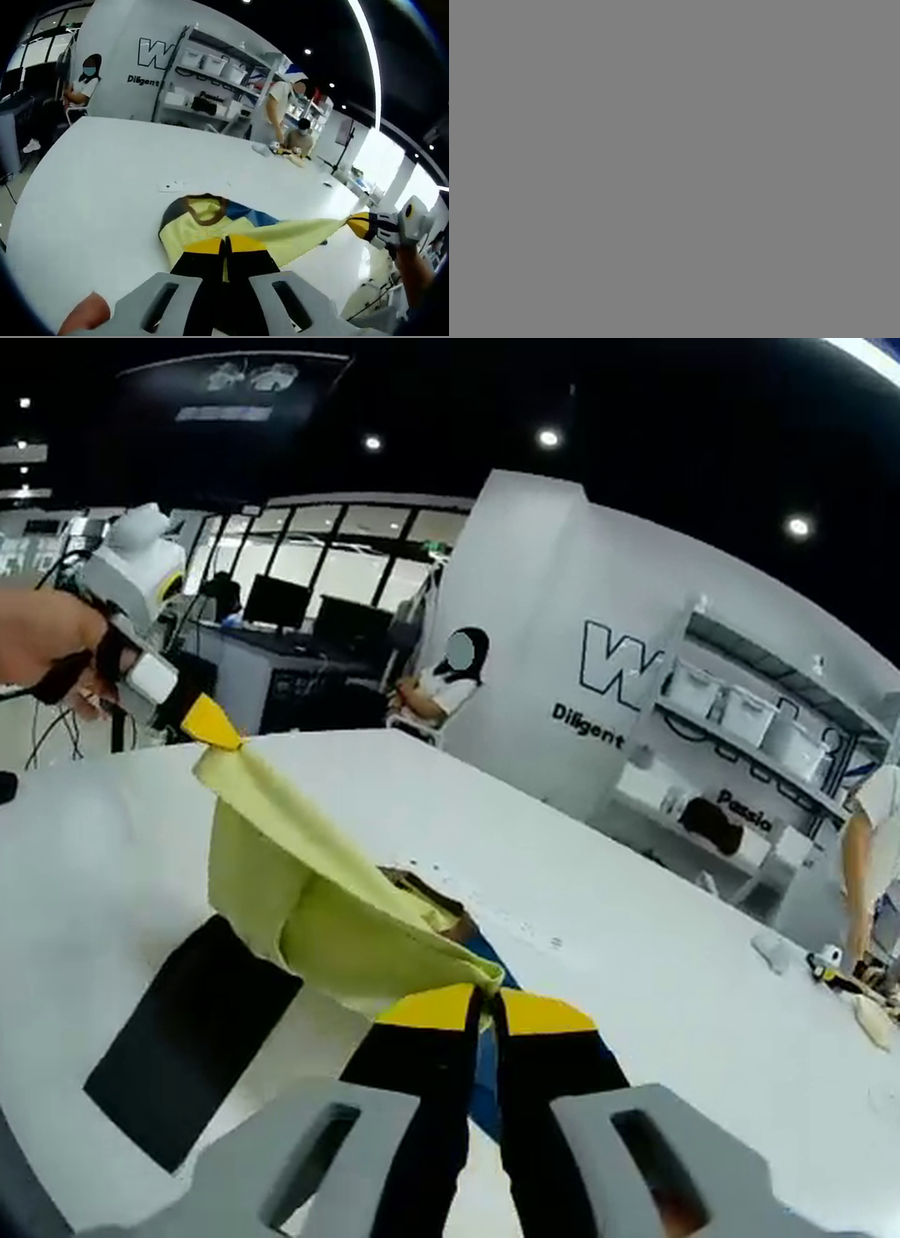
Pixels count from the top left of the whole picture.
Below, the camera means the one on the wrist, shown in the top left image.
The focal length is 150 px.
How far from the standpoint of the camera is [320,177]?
1205mm

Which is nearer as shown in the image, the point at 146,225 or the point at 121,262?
the point at 121,262

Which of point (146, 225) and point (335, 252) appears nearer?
point (146, 225)

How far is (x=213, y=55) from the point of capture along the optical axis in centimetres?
207.8

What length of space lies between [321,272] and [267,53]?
3.306m

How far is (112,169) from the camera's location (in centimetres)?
37.7

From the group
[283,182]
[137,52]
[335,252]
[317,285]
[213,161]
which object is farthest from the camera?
[137,52]

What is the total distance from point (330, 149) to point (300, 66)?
260.1 centimetres

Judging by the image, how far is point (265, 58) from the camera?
2.335m

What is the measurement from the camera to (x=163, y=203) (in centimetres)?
36.5

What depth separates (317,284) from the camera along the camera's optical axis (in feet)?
0.874

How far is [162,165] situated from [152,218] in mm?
243

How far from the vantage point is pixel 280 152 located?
1183mm

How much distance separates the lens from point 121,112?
1.911 meters

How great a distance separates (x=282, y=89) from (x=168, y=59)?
1773mm

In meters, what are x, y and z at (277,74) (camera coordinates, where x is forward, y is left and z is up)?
(2.220, -0.908, 1.625)

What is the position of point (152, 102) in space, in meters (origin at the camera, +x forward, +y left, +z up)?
(2.104, 1.158, 1.046)
